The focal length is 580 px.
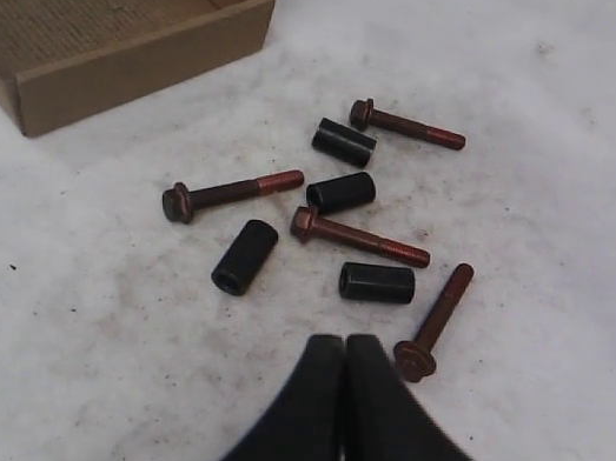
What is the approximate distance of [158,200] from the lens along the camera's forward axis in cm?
29.1

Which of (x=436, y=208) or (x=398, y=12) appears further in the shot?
(x=398, y=12)

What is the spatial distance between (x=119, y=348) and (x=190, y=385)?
0.033 metres

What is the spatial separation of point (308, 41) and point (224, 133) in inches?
4.09

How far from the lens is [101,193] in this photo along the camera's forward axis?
0.937 ft

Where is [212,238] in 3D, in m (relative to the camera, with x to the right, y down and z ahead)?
(-0.046, 0.004, 0.285)

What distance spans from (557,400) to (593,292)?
0.240 feet

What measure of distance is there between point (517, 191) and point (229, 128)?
0.176 meters

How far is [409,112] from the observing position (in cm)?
36.8

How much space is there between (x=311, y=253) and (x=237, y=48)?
0.463ft

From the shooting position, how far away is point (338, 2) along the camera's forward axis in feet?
1.362

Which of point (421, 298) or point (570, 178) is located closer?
point (421, 298)

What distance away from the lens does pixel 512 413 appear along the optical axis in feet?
0.880

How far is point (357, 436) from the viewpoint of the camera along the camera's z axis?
0.284ft

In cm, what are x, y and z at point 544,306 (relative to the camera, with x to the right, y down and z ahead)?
(12.5, 4.0, 30.6)

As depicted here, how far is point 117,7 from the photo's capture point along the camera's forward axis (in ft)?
1.179

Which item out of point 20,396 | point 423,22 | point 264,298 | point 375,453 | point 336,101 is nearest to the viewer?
point 375,453

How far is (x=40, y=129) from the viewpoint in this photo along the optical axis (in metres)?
0.293

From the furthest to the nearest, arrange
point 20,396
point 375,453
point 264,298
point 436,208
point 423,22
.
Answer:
point 423,22, point 436,208, point 264,298, point 20,396, point 375,453

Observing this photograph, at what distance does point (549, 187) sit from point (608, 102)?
0.115 metres

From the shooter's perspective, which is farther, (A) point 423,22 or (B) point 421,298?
(A) point 423,22

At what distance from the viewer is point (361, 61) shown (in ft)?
1.259

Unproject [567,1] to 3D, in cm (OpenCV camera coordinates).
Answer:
(22.1, -19.6, 48.5)
